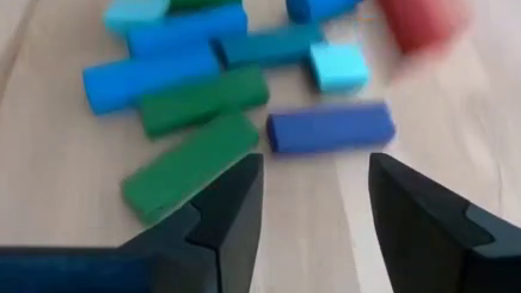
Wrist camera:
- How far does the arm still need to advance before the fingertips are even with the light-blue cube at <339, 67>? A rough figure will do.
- approximately 15 centimeters
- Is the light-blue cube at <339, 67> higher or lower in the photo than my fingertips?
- higher
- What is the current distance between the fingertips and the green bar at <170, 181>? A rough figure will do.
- approximately 11 centimeters
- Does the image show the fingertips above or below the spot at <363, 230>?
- above
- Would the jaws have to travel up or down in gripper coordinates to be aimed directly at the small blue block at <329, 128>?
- down
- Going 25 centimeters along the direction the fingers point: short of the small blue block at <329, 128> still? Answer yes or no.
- no
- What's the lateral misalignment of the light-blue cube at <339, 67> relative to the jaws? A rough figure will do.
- right 3 centimeters
